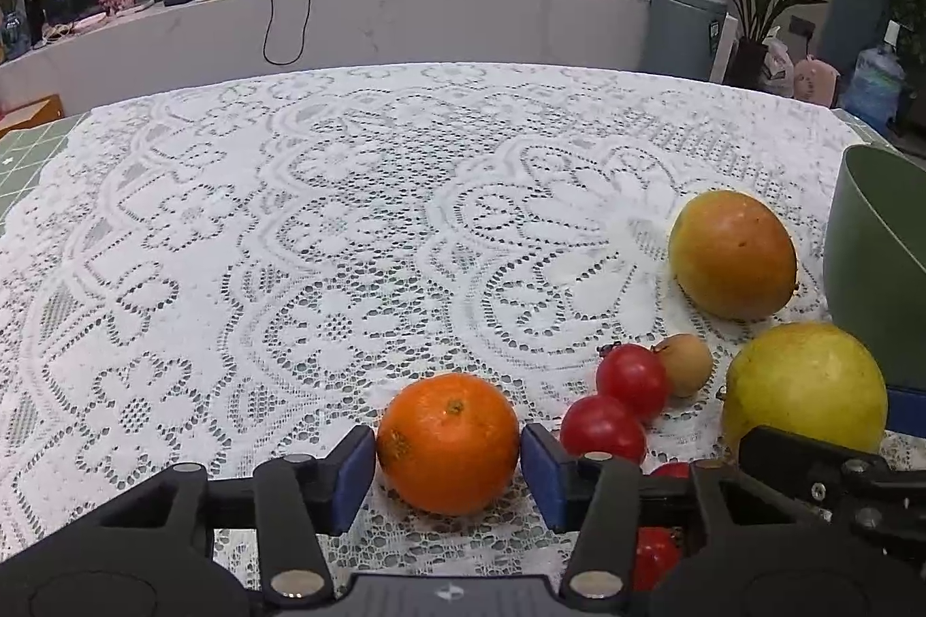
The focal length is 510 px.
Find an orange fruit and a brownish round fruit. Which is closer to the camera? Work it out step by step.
Orange fruit: at (447, 433), depth ~ 13.8 cm
Brownish round fruit: at (731, 252), depth ~ 19.8 cm
Depths: 13.8 < 19.8
Closer to the camera: orange fruit
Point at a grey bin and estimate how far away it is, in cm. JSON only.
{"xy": [682, 40], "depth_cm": 130.1}
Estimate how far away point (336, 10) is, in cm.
133.6
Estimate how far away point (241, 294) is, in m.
0.231
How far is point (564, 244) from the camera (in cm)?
26.5
